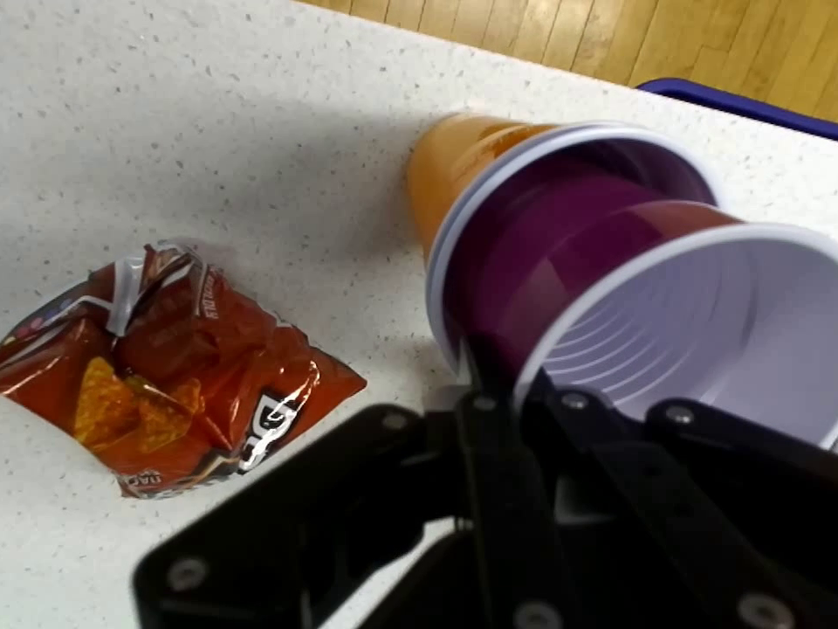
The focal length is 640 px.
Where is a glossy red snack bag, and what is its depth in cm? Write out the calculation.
Location: (164, 376)
Edge pixels: (77, 284), (223, 478)
Apparent span = √((223 − 77)² + (478 − 284)²) = 243 px
Real span ≈ 9.6 cm
Depth = focal length × real span ÷ apparent span = 640 × 9.6 ÷ 243 = 25.3 cm
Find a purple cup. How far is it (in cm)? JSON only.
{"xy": [687, 323], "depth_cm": 19.2}
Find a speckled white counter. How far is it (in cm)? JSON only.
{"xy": [31, 114], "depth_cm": 25.9}
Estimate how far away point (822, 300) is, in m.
0.155
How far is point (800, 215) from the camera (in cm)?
33.5
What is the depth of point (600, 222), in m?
0.145
